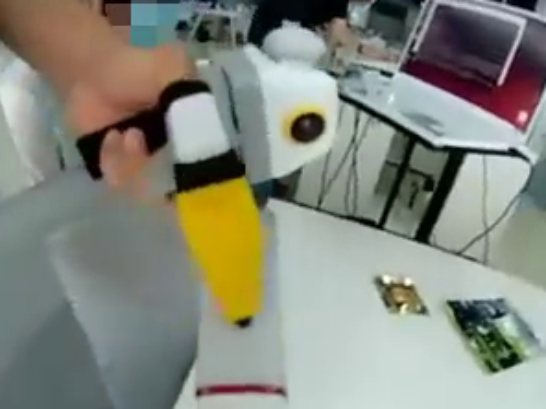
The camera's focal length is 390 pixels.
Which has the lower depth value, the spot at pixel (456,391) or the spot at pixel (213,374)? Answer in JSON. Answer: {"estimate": "spot at pixel (213,374)"}
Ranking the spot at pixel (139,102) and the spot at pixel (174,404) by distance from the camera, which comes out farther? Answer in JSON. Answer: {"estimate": "spot at pixel (174,404)"}
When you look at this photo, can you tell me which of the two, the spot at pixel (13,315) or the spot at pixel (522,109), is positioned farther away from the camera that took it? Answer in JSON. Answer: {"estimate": "spot at pixel (522,109)"}
